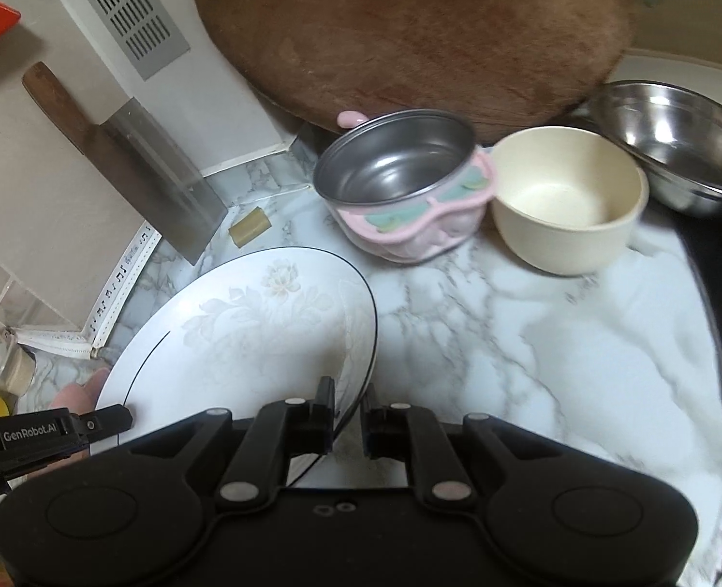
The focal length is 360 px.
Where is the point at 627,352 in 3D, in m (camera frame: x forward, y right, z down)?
(0.175, 0.164, 0.035)

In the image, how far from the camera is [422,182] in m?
0.290

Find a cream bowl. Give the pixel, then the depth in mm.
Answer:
[567, 202], 251 mm

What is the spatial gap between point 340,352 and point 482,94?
26.4 cm

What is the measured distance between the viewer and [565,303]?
0.210 m

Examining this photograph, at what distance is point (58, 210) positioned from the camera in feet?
0.810

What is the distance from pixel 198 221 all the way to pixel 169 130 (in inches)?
4.71

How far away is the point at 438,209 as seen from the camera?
0.666 ft

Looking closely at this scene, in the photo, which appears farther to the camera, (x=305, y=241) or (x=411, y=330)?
(x=305, y=241)

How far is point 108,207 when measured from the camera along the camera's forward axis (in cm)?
30.4

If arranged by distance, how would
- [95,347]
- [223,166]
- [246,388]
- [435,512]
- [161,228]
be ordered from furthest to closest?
1. [223,166]
2. [161,228]
3. [95,347]
4. [246,388]
5. [435,512]

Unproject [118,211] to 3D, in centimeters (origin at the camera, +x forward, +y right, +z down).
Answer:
(31.6, -25.9, -9.0)

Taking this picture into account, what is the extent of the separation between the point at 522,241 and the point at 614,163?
0.328ft

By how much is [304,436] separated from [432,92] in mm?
304

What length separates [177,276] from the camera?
379 mm

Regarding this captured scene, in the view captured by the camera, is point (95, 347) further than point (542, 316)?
Yes

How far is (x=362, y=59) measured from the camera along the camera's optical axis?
0.264 meters

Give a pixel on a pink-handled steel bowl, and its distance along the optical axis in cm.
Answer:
(398, 178), 29.5 cm

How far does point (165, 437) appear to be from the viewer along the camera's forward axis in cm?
7.3

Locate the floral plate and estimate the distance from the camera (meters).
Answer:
(258,323), 0.221 meters
